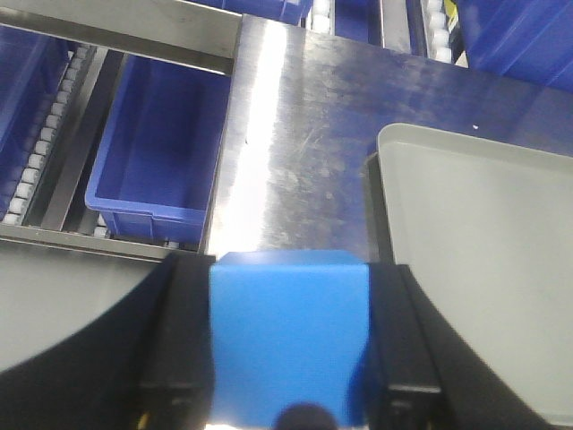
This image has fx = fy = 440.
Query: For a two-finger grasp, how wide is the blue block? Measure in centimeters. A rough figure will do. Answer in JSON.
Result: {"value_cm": 3}
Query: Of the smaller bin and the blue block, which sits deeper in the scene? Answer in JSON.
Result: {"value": "smaller bin"}
